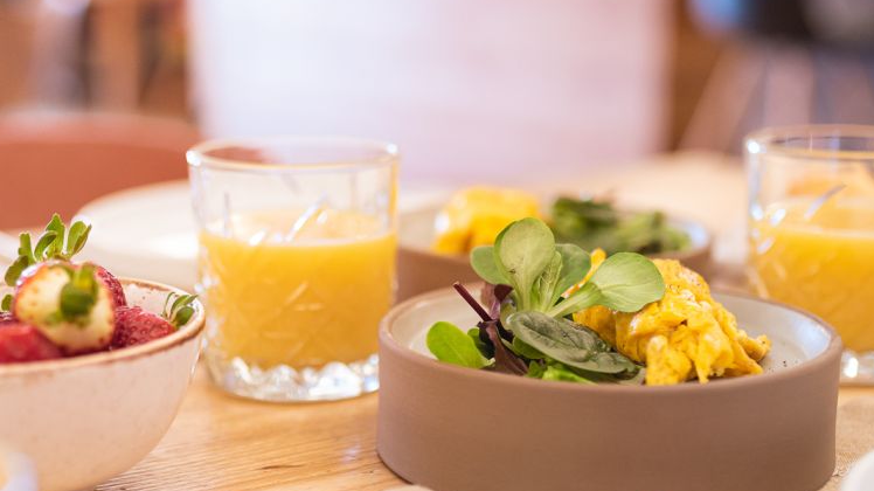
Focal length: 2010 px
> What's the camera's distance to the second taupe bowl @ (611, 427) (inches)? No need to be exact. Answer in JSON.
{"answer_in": 26}
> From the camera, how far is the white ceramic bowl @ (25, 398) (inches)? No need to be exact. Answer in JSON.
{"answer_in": 25}
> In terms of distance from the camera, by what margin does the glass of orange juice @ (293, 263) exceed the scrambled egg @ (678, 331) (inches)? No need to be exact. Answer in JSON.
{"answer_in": 5}
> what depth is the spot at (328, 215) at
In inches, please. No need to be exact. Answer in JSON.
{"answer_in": 33}
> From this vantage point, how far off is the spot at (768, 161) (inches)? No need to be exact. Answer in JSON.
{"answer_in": 34}
